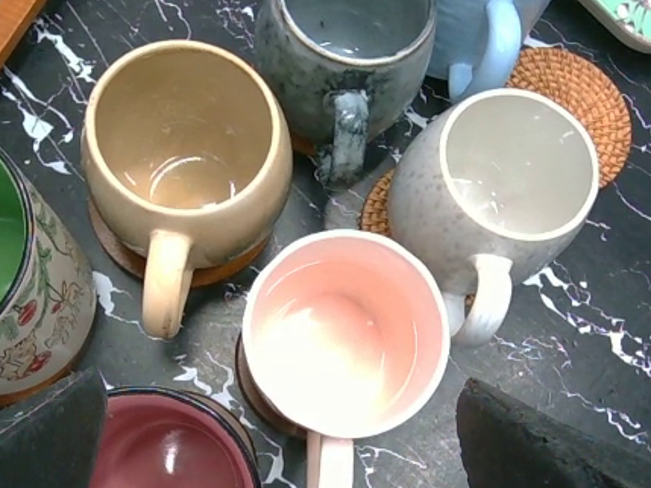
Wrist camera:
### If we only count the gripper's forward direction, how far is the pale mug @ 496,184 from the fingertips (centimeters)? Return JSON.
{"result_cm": 19.0}

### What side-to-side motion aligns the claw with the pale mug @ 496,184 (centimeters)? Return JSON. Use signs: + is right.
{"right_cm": 11.9}

